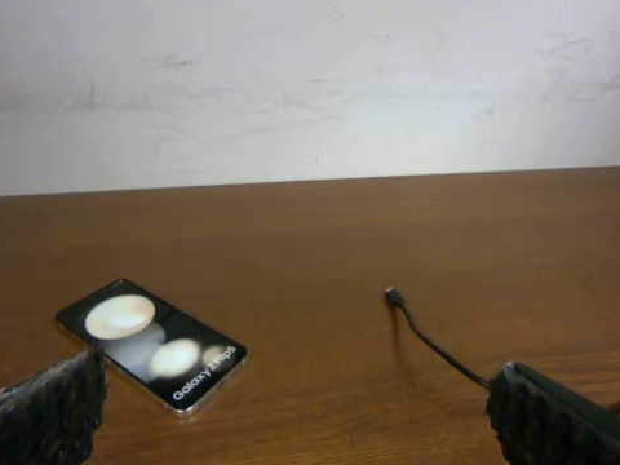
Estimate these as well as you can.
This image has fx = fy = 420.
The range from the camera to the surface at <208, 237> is 0.491 metres.
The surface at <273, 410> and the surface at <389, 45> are 0.481 metres apart.
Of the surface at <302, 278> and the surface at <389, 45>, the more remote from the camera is the surface at <389, 45>.
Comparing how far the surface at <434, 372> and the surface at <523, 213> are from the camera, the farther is the surface at <523, 213>.
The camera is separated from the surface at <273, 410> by 0.288 metres.
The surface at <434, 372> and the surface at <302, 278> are 0.158 metres apart.
